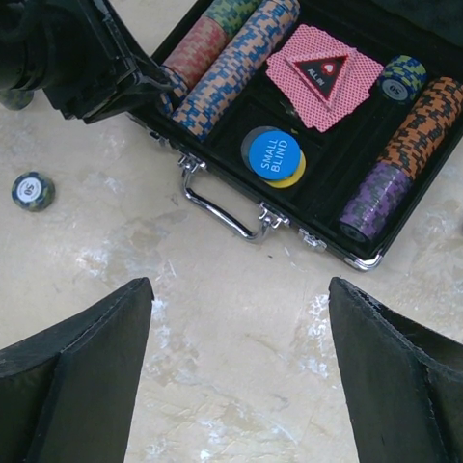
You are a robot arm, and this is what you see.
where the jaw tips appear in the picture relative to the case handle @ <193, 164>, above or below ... below
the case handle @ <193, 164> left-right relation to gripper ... left
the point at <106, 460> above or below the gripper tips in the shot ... below
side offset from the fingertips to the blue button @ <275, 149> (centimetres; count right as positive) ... +3
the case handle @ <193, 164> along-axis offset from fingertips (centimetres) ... 24
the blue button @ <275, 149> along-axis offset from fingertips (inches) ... 10
